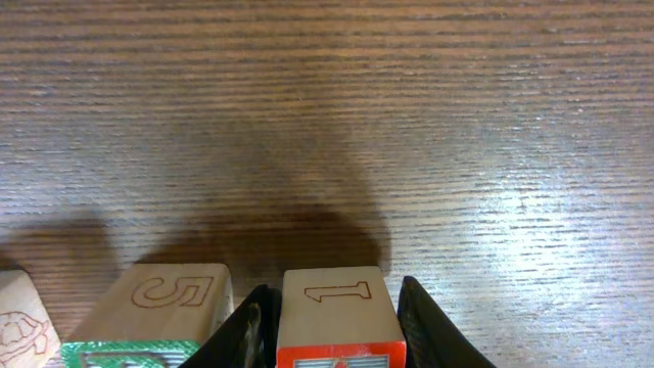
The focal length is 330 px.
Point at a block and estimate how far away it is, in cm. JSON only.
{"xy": [339, 325], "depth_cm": 7.8}
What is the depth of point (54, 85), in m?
0.083
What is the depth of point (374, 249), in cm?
10.3
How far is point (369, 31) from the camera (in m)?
0.082
